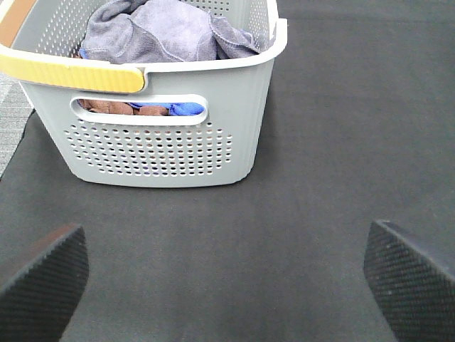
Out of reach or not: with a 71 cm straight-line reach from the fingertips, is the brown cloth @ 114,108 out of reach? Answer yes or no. No.
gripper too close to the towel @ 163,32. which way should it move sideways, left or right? Right.
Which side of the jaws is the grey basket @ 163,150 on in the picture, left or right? Left.
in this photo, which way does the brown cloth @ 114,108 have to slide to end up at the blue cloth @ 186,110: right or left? Right.
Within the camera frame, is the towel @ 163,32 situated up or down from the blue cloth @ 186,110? Up.
